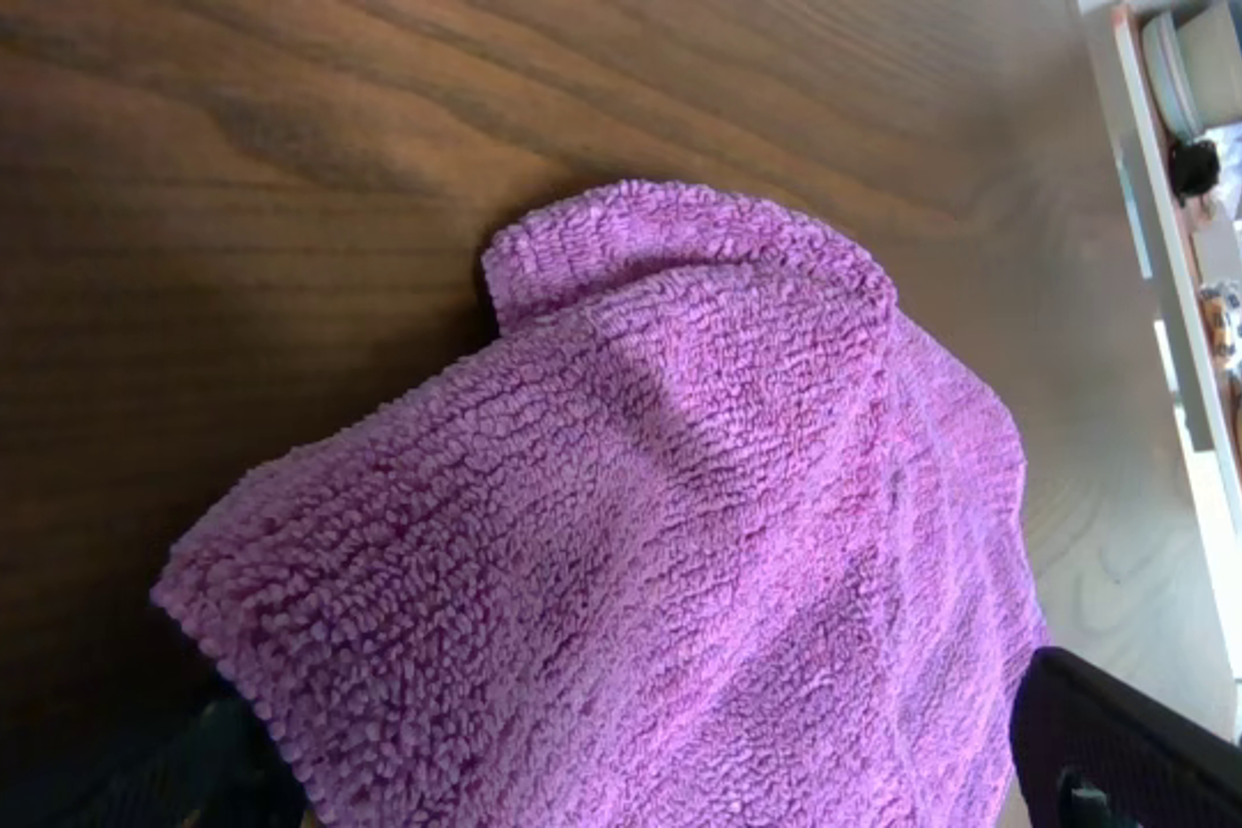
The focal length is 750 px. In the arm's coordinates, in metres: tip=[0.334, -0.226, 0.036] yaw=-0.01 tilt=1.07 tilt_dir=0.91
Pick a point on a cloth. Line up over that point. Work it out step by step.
Cloth: at (622, 594)
Spot straight below the gripper: (544, 675)
Error right in the image ≈ 0.018 m
Error up in the image ≈ 0.013 m
Image right, in the arm's axes = (cos(yaw), sin(yaw)) = (cos(-0.01), sin(-0.01)) = (1.000, -0.010)
Image up, in the arm's axes = (-sin(yaw), cos(yaw)) = (0.010, 1.000)
Move = error right · image right + error up · image up = 0.018 · (1.000, -0.010) + 0.013 · (0.010, 1.000) = (0.018, 0.013) m
New position = tip + move = (0.334, -0.226) + (0.018, 0.013) = (0.352, -0.213) m
Length of the move = √(0.018² + 0.013²) = 0.022 m
Lined up before moving (within 0.02 m)? 0.022 ≥ 0.02, so no
